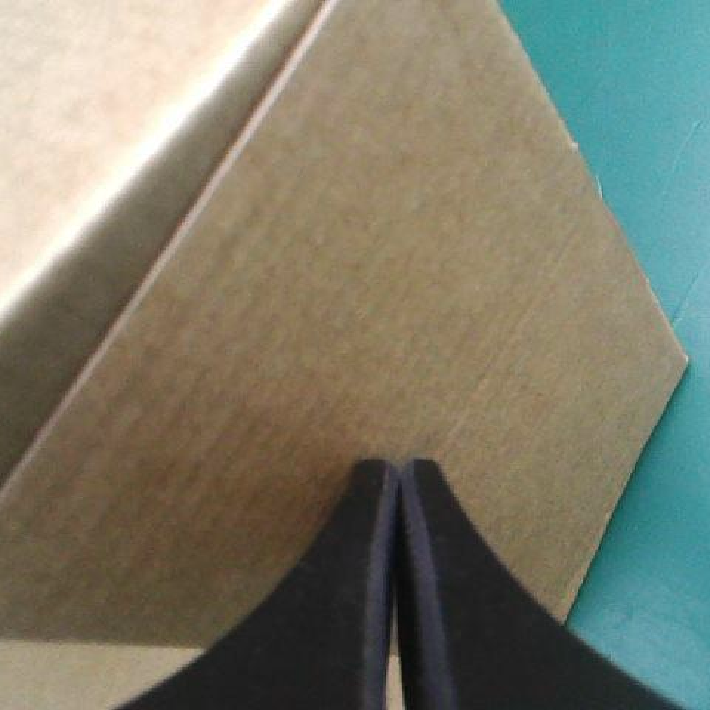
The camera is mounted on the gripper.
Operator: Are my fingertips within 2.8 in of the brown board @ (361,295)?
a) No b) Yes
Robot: b) Yes
